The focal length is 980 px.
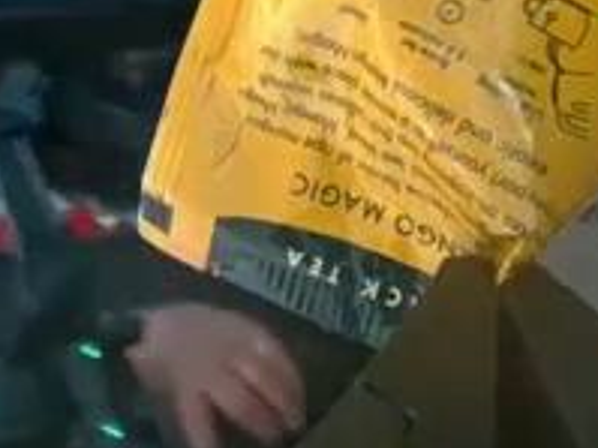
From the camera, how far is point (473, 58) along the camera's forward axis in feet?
0.359

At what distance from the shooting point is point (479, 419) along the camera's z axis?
2.74 inches

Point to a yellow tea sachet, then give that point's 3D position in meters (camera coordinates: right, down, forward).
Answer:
(464, 10), at (0.019, -0.025, 0.110)

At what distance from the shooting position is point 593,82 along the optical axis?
4.13 inches

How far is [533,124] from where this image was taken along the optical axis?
0.106 meters

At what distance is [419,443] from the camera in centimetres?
6.6

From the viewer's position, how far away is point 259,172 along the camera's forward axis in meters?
0.125
